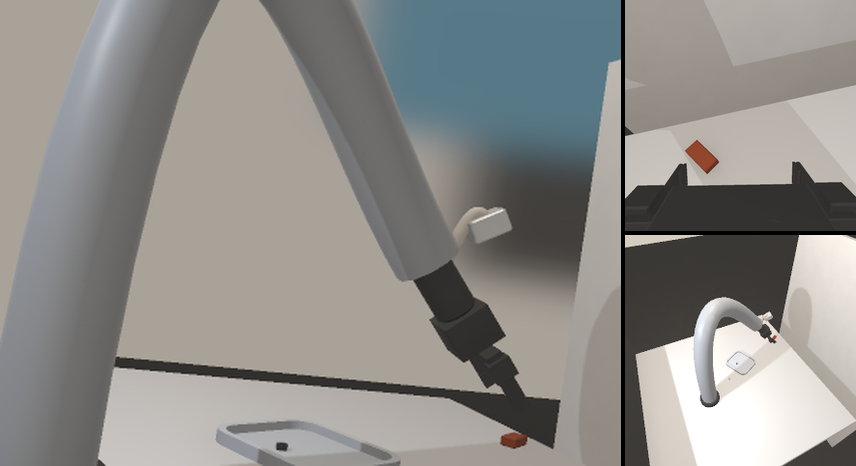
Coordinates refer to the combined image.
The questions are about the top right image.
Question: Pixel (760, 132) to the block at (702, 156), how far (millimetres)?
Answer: 68 mm.

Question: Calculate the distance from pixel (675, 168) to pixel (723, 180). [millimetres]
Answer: 54 mm.

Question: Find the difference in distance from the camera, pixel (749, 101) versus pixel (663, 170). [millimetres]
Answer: 361 mm.

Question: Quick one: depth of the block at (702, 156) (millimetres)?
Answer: 220 mm.

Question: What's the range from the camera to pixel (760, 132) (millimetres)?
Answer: 240 mm.

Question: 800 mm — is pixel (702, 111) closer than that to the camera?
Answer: Yes.

